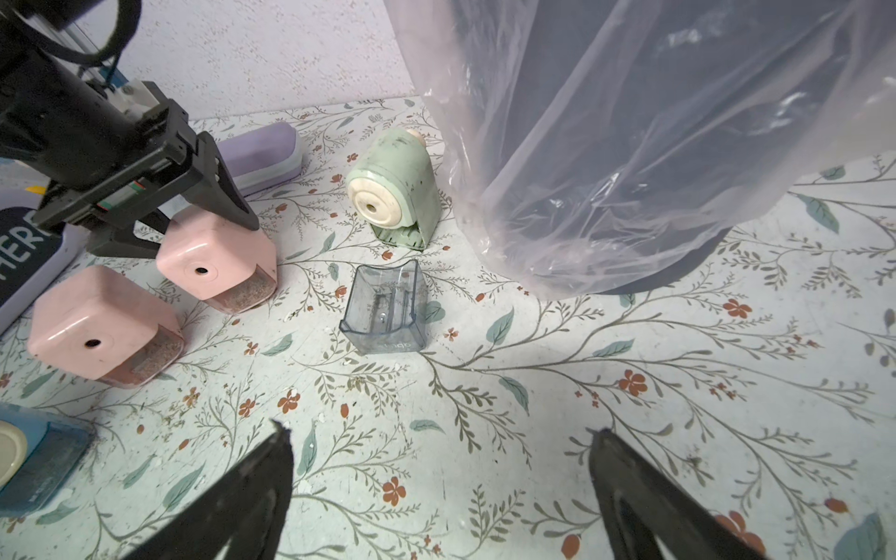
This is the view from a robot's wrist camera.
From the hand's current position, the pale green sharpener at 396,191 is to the left.
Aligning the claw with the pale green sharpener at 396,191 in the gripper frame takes 1.5 inches left and 1.4 inches up.
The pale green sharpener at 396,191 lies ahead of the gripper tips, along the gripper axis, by 7.0 inches.
